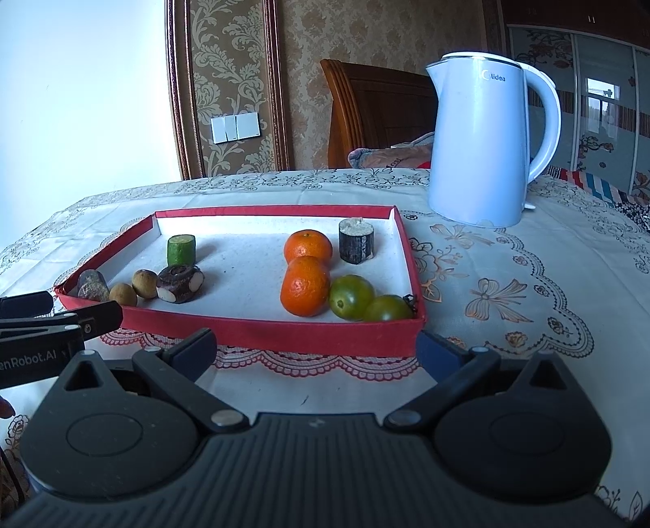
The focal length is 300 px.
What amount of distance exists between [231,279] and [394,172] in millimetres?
454

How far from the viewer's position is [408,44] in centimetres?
136.8

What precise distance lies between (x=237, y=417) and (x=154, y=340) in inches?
7.45

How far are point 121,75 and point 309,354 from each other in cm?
102.1

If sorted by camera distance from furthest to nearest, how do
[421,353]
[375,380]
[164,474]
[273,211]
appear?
[273,211] > [375,380] > [421,353] > [164,474]

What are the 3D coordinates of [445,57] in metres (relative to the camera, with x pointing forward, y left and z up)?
(0.315, -0.174, 0.268)

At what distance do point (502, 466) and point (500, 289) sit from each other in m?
0.239

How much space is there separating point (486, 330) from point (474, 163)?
0.783ft

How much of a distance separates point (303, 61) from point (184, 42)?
0.517 metres

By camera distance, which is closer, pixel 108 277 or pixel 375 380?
pixel 375 380

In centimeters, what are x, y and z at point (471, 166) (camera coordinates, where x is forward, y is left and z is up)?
(34.2, -20.1, 11.6)

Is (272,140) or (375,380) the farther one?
(272,140)

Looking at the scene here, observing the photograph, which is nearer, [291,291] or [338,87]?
[291,291]

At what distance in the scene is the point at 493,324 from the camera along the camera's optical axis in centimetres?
19.9

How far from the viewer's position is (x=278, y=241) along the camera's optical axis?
1.113 feet

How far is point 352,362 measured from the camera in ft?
0.611

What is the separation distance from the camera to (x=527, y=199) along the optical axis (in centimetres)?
44.4

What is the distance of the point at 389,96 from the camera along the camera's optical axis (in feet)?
4.201

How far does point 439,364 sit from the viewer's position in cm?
10.2

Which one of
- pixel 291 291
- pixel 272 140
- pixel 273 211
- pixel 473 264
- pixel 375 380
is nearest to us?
pixel 375 380

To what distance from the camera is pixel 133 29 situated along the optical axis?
63.0cm

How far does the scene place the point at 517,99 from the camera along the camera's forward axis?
0.285 meters

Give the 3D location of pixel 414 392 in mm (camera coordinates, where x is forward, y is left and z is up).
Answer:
(160, -59, -80)
